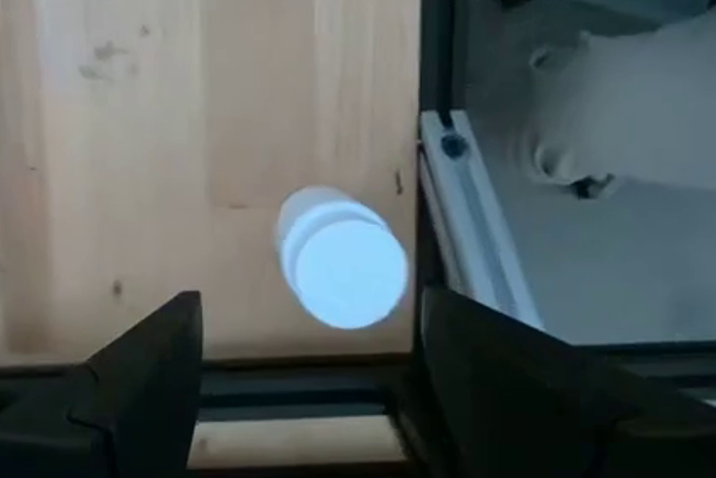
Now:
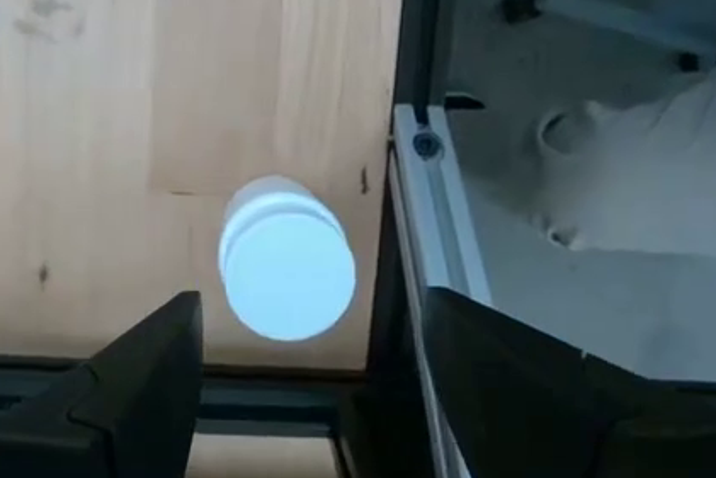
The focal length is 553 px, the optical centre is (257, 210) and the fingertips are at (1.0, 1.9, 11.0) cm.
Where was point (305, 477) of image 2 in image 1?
[368, 452]
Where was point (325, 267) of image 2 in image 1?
[375, 264]
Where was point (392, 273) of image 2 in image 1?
[431, 264]
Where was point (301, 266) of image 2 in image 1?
[360, 265]
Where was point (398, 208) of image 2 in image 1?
[433, 205]
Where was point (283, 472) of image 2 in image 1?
[348, 449]
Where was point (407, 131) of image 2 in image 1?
[434, 135]
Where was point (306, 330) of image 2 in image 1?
[363, 321]
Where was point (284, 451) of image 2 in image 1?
[348, 430]
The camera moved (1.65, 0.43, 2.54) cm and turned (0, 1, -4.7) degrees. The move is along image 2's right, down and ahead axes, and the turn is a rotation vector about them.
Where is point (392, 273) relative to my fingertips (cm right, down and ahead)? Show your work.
Same point in image 1: (431, 264)
Lens distortion: small
Without the rotation = (431, 264) rotated by (0, -1, 4.7) degrees = (415, 277)
Shift in x = 415 - 392 = 23 px
Pixels from centre = 415 - 257 = 158 px
Depth = (focal length * move right - pixels from centre * move ahead) / shift = (553 * 1.65 - 158 * 2.54) / 23 = (912.45 - 401.32) / 23 = 511.13 / 23 = 22.2 cm
Right of the camera = (x - centre x) * depth / focal length = (392 - 257) * 22.2 / 553 = 5.4 cm
Down from the camera = (y - centre y) * depth / focal length = (273 - 210) * 22.2 / 553 = 2.5 cm
Offset = (right, down, depth) - fingertips = (5.4, 2.5, 22.2) - (1.0, 1.9, 11.0) = (4.4, 0.6, 11.2) cm
Between the fingers? no
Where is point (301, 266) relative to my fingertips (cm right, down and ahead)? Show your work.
Same point in image 1: (360, 265)
Lens distortion: small
Without the rotation = (360, 265) rotated by (0, -1, 4.7) degrees = (345, 273)
Shift in x = 345 - 301 = 44 px
Pixels from centre = 345 - 257 = 88 px
Depth = (focal length * move right - pixels from centre * move ahead) / shift = (553 * 1.65 - 88 * 2.54) / 44 = (912.45 - 223.52) / 44 = 688.93 / 44 = 15.7 cm
Right of the camera = (x - centre x) * depth / focal length = (301 - 257) * 15.7 / 553 = 1.2 cm
Down from the camera = (y - centre y) * depth / focal length = (266 - 210) * 15.7 / 553 = 1.6 cm
Offset = (right, down, depth) - fingertips = (1.2, 1.6, 15.7) - (1.0, 1.9, 11.0) = (0.2, -0.3, 4.7) cm
Between the fingers? no
